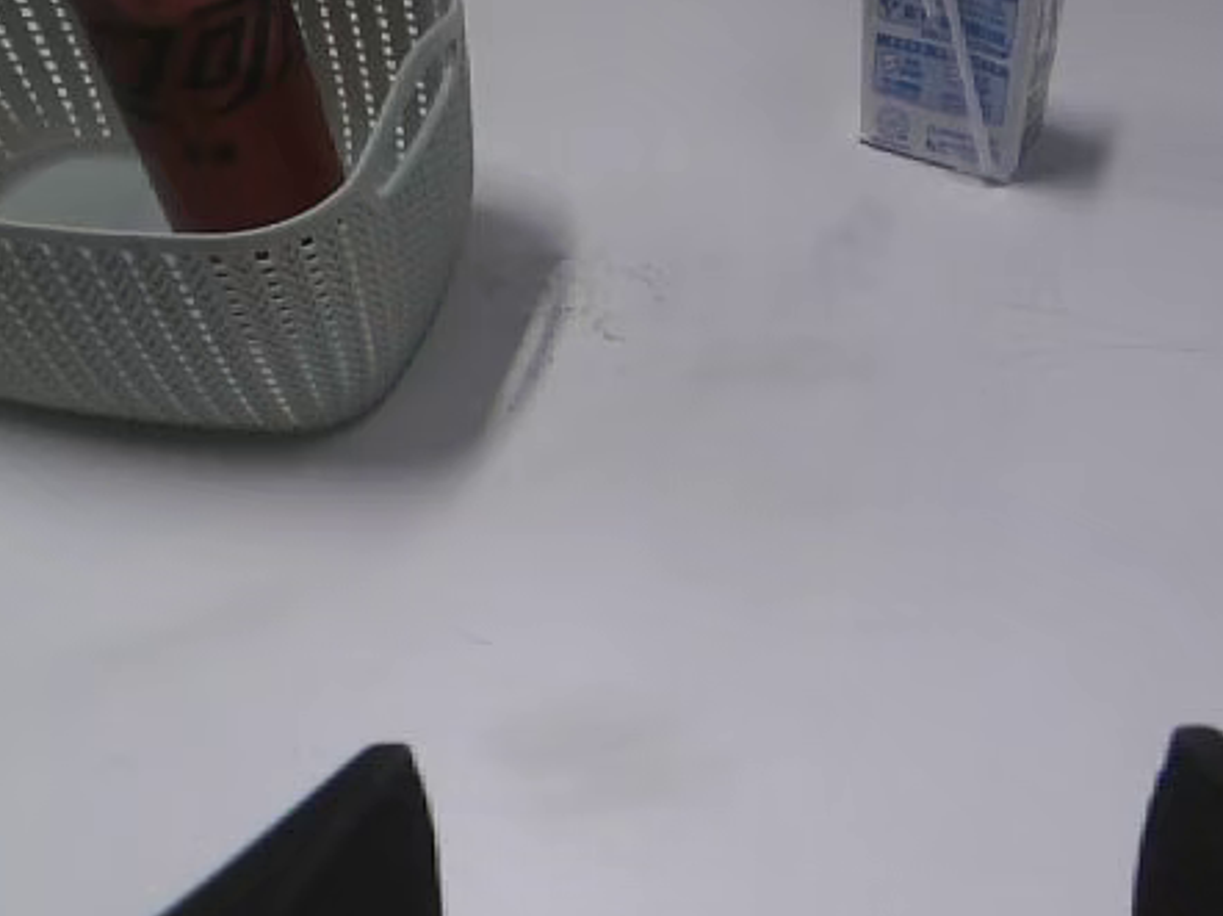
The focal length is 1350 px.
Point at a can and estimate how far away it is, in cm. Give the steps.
Location: (197, 76)
Edges: (116, 103), (302, 41)
Size in the image = √((302 - 116)² + (103 - 41)²) = 196 px
True size ≈ 5.1 cm
Distance from the camera = focal length · true size / size in the image = 1350 · 5.1 / 196 = 35.1 cm
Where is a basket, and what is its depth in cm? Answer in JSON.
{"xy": [225, 294], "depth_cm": 35.1}
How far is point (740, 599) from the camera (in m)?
0.38
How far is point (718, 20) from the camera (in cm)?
56.6
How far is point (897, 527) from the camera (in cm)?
39.6
